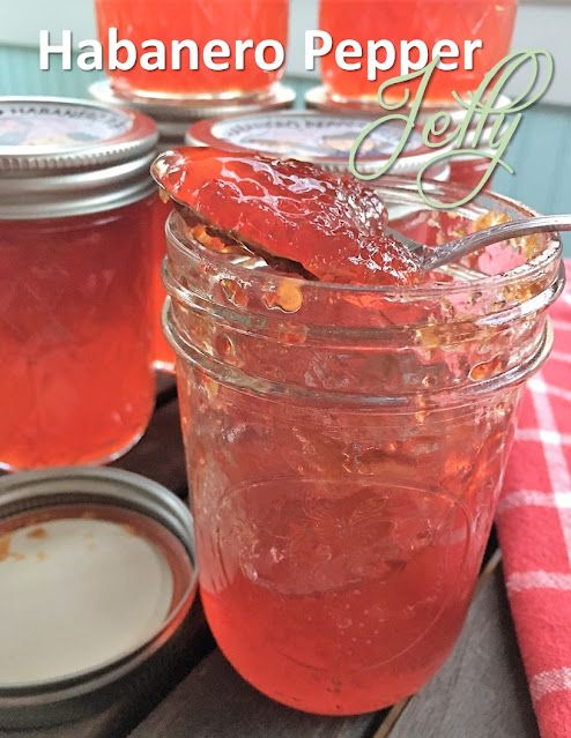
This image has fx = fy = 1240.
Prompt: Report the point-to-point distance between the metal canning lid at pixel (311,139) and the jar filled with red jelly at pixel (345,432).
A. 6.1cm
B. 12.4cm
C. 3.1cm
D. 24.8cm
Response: B. 12.4cm

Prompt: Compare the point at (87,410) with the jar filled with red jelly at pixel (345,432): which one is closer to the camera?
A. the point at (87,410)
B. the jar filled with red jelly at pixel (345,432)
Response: B. the jar filled with red jelly at pixel (345,432)

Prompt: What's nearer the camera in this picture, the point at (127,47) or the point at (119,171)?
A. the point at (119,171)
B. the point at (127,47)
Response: A. the point at (119,171)

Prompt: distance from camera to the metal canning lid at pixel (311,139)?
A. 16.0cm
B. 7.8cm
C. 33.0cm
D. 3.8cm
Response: C. 33.0cm

